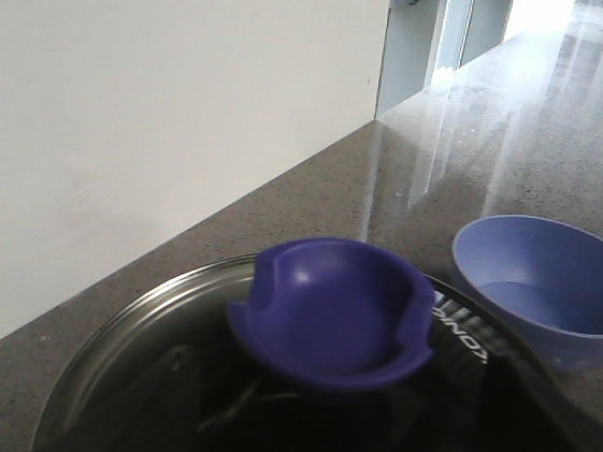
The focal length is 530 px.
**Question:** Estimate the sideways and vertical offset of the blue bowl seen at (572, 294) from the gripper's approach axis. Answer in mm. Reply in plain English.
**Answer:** To line the gripper up with the blue bowl seen at (572, 294) in its own frame, it should move 200 mm to the right and 135 mm down.

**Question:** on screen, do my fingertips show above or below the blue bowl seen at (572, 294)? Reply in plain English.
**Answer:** The fingertips appear below the blue bowl seen at (572, 294) in the picture.

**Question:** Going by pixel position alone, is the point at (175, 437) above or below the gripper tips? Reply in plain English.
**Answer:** The point at (175, 437) appears below the gripper tips in the picture.

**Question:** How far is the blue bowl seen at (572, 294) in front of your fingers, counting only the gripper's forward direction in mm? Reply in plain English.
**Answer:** Only counting the approach direction, the blue bowl seen at (572, 294) is forward of the fingertip plane by 311 mm.

